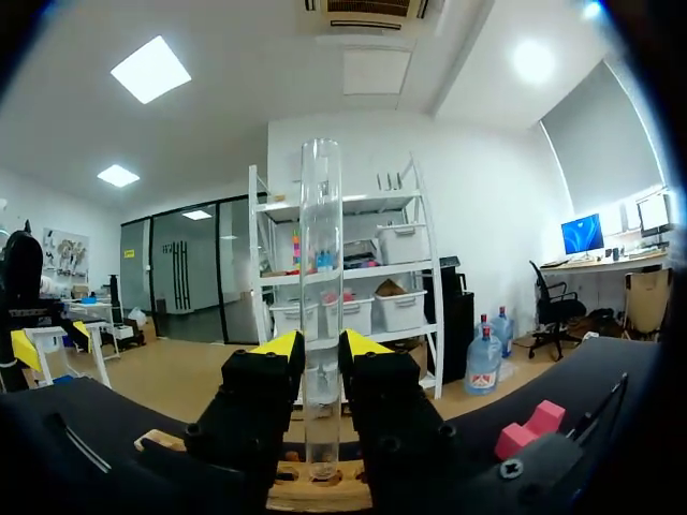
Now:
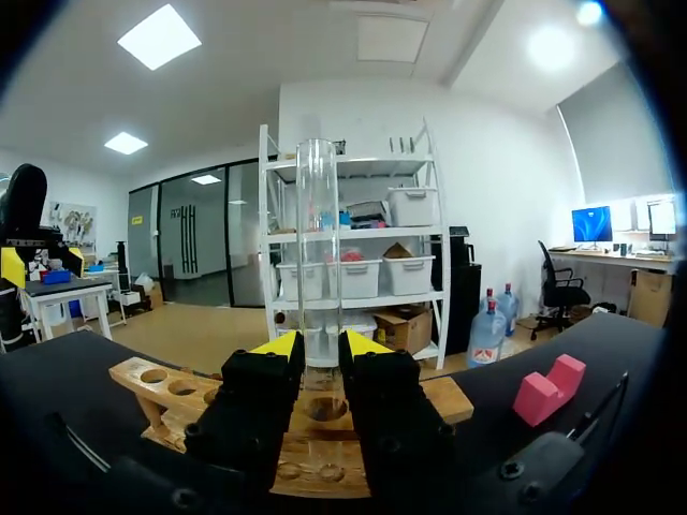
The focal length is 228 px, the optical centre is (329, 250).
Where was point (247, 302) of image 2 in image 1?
[241, 338]
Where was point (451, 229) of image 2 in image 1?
[441, 260]
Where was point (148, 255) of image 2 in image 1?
[141, 290]
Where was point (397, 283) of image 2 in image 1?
[390, 320]
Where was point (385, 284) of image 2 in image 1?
[379, 321]
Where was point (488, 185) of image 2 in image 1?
[477, 211]
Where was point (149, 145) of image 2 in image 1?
[141, 179]
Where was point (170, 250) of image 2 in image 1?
[162, 285]
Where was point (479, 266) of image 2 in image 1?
[471, 294]
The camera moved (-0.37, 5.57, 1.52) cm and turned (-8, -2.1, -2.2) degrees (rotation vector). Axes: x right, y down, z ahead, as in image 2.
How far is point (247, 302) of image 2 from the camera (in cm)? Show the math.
Match in image 1: (241, 338)
Lens distortion: too large to triangulate
Depth by eye: about 326.8 cm
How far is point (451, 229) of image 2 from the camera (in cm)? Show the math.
Match in image 1: (441, 260)
Lens distortion: too large to triangulate
Depth by eye: about 167.4 cm
